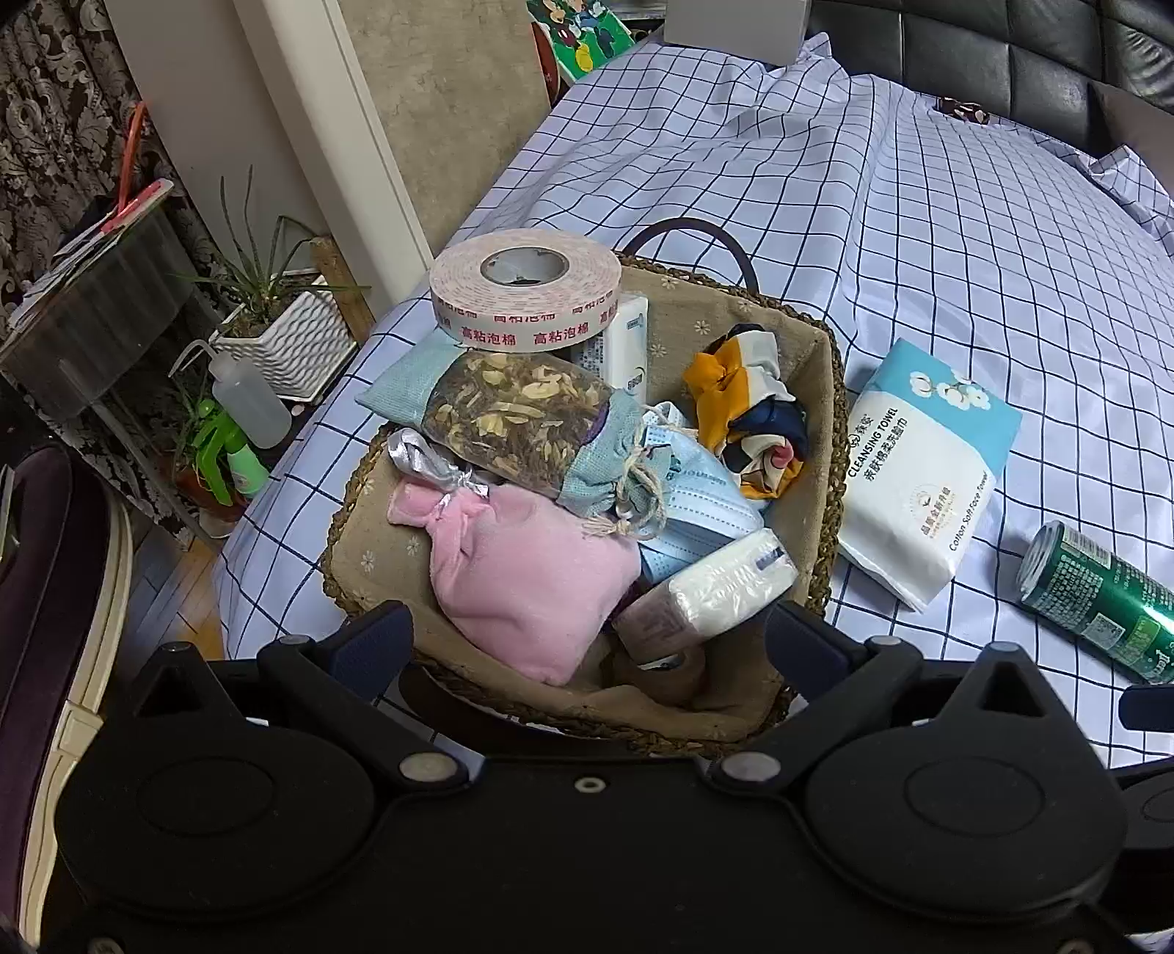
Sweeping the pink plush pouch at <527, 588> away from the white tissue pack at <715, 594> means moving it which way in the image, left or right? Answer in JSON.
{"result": "left"}

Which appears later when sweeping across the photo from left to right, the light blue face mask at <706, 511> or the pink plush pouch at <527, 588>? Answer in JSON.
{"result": "the light blue face mask"}

